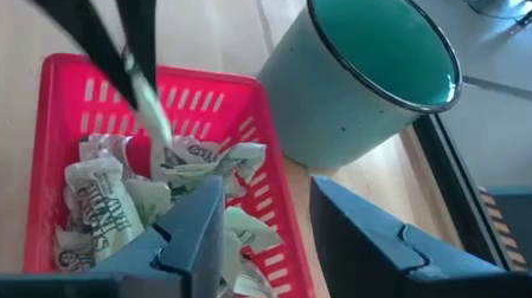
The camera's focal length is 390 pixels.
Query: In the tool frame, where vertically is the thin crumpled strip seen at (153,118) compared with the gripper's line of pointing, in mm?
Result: Up 3 millimetres
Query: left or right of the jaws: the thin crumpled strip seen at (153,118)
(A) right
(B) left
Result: (B) left
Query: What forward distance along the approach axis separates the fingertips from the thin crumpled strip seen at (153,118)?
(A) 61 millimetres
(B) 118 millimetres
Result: (A) 61 millimetres
